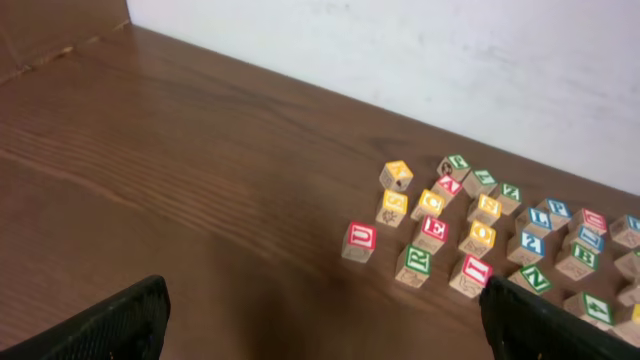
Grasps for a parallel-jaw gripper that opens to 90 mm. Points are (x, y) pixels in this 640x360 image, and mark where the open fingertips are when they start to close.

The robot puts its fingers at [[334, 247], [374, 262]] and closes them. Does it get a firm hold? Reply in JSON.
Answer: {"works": true}

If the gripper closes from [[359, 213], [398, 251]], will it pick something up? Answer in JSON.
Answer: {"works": false, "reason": "misses"}

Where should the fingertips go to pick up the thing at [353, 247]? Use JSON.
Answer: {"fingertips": [[334, 240], [378, 252]]}

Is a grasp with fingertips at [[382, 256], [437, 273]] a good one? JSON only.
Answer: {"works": true}

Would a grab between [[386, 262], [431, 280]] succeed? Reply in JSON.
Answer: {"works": true}

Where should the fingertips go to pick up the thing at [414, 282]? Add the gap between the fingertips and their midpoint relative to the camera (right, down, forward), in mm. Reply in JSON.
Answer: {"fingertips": [[388, 261], [431, 277]], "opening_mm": 51, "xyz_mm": [98, 100, 366]}

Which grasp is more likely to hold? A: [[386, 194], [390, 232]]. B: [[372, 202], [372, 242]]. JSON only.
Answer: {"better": "A", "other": "finger_hits_object"}

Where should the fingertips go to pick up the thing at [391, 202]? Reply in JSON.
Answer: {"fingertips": [[368, 206], [408, 218]]}

